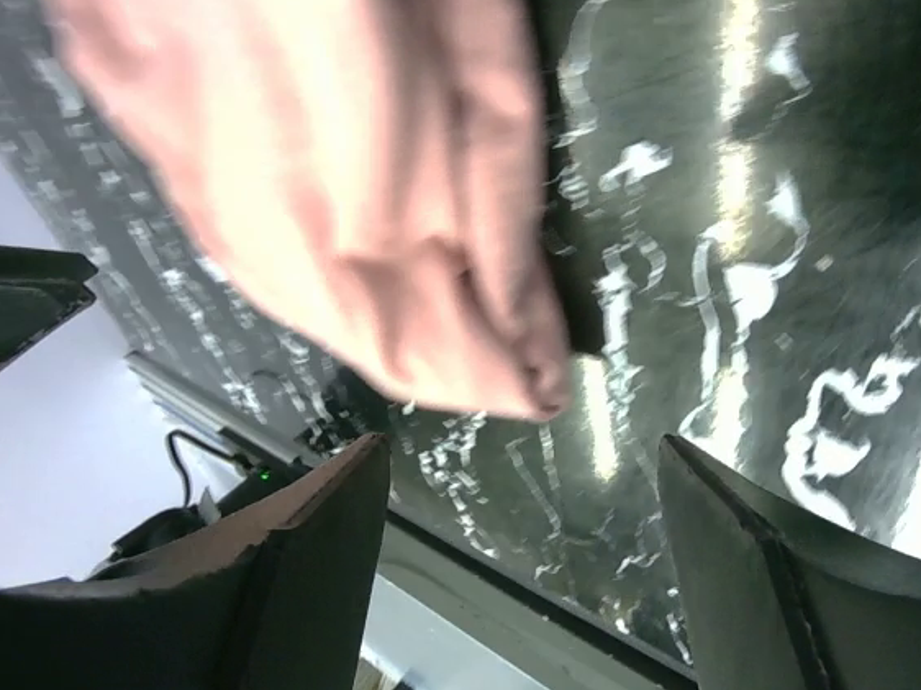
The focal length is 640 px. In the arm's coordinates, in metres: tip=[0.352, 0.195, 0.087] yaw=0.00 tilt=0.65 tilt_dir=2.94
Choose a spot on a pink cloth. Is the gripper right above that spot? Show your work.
Pink cloth: at (335, 122)
Where the gripper would land: (682, 282)
Offset right in the image ≈ -0.090 m
Offset up in the image ≈ 0.045 m
Image right, in the arm's axes = (cos(yaw), sin(yaw)) = (cos(0.00), sin(0.00)) = (1.000, 0.000)
Image up, in the arm's axes = (-sin(yaw), cos(yaw)) = (0.000, 1.000)
Move = offset right × image right + offset up × image up = -0.090 × (1.000, 0.000) + 0.045 × (0.000, 1.000) = (-0.090, 0.045) m
Target = tip + move = (0.352, 0.195) + (-0.090, 0.045) = (0.262, 0.240) m
Distance to move = √((-0.090)² + 0.045²) = 0.101 m
Lined up (within 0.02 m)? 0.101 ≥ 0.02, so no
